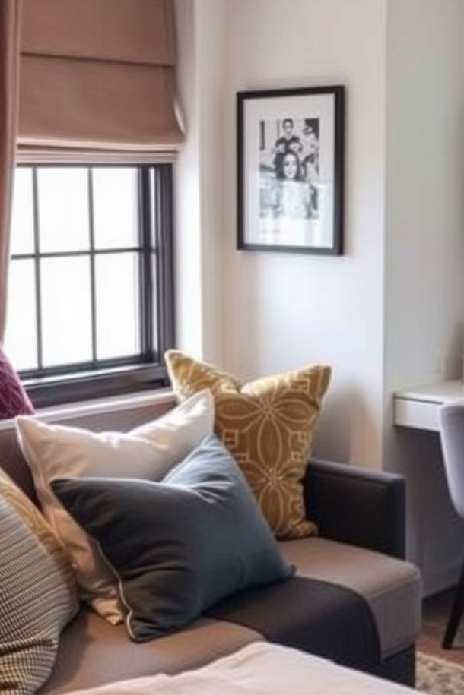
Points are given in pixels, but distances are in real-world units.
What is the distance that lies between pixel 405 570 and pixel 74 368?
152cm

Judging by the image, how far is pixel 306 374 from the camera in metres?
3.52

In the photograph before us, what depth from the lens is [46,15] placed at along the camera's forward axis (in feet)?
12.5

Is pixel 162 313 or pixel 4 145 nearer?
pixel 4 145

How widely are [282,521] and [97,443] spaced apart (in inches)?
23.6

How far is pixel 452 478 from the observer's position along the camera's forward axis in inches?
142

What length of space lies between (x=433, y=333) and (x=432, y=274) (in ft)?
0.64

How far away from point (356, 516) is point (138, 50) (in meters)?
1.72

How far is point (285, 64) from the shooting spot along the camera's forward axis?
4067 mm

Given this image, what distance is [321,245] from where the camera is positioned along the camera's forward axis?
4009mm

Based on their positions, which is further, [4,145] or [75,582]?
[4,145]

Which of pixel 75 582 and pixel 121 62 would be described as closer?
pixel 75 582

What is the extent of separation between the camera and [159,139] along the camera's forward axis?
164 inches

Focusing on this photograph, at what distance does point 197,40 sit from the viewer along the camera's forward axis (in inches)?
163

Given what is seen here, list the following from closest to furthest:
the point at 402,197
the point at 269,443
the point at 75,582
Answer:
the point at 75,582, the point at 269,443, the point at 402,197

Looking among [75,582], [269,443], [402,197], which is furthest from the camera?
[402,197]

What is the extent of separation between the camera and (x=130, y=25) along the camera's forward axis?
13.3 feet

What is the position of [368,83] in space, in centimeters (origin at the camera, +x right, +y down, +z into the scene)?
(41, -80, 385)

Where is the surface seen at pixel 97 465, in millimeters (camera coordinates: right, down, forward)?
(-306, 270, 2877)

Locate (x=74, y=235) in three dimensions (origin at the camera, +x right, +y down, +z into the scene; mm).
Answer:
(-512, -367, 4136)

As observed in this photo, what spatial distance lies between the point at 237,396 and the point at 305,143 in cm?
101

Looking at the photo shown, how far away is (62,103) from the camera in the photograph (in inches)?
153

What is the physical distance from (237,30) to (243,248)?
2.34 feet
